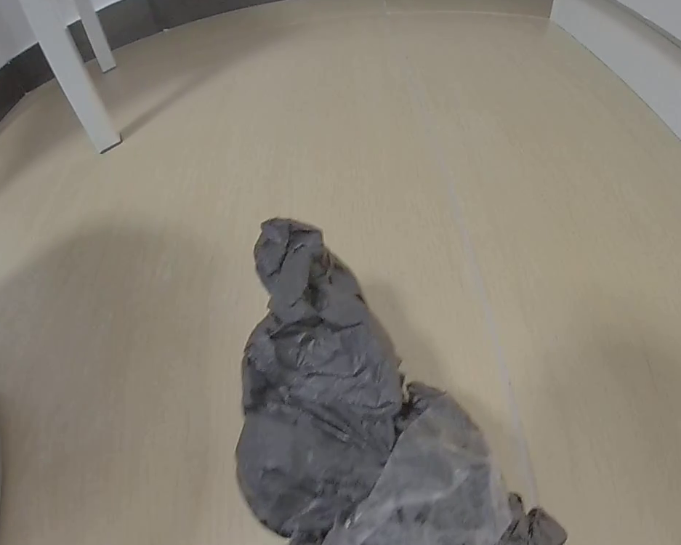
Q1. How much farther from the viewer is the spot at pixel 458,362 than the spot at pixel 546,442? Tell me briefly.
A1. The spot at pixel 458,362 is 0.033 m farther back.

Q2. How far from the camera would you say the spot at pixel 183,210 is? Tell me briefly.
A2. The depth is 0.290 m.

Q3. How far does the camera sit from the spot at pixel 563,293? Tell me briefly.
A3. Estimated at 0.191 m.

